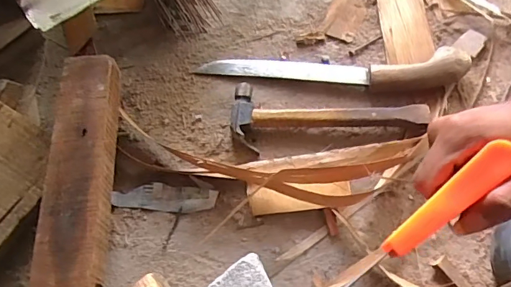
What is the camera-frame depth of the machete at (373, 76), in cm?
59.5
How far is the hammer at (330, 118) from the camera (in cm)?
56.5
